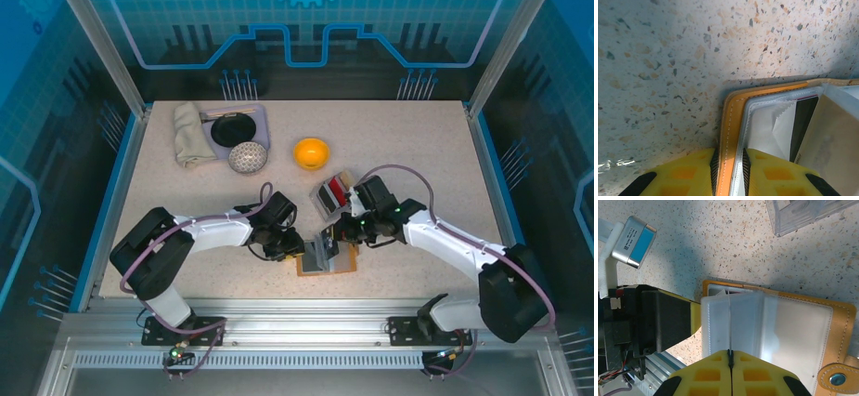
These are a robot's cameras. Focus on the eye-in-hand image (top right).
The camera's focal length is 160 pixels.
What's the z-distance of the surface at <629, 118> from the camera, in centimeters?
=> 6.2 cm
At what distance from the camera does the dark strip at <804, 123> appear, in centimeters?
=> 10.4 cm
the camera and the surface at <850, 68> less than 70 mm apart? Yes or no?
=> no
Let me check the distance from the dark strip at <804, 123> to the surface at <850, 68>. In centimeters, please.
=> 6.7 cm
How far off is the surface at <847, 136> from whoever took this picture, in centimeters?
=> 9.8 cm
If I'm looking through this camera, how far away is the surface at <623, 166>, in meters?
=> 0.071 m
